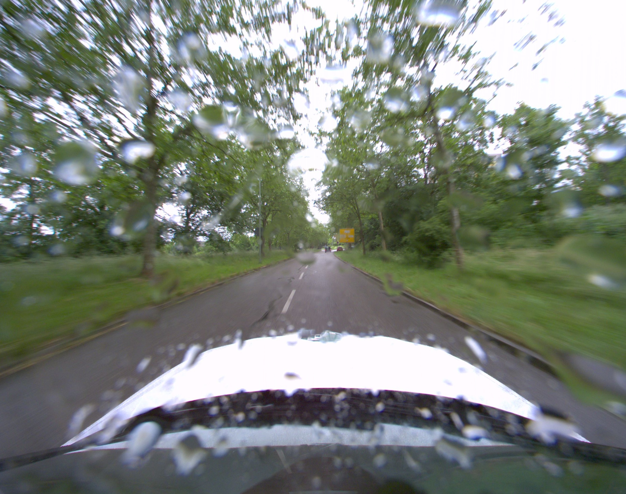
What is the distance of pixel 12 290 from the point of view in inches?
238

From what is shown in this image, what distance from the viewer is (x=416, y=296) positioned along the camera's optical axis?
6.89 meters

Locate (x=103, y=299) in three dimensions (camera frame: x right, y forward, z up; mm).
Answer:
(-5894, 6450, -1477)

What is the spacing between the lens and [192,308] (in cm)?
644

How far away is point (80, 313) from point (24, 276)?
5097mm

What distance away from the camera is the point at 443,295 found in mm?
6200

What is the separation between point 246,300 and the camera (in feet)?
23.3

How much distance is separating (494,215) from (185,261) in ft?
58.2

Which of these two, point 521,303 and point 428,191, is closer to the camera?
point 521,303

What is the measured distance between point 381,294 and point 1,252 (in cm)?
3187

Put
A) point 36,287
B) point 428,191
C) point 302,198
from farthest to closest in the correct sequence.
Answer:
point 302,198 > point 428,191 > point 36,287

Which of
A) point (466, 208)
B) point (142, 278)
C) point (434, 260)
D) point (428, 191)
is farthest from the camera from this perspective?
point (428, 191)

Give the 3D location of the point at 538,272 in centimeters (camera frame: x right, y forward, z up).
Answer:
(599, 634, -71)

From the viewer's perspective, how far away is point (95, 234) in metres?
26.8

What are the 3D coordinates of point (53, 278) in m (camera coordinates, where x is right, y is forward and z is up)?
(-8.41, 7.47, -1.05)

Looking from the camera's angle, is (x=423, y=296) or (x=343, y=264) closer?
(x=423, y=296)

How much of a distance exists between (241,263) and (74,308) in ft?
53.4

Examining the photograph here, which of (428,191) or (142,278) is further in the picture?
(428,191)

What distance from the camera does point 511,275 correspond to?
6.93 m

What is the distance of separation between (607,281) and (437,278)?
422 cm

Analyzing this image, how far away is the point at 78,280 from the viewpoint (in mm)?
7869

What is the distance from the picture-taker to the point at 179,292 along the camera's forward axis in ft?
25.1

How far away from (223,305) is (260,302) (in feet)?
3.30
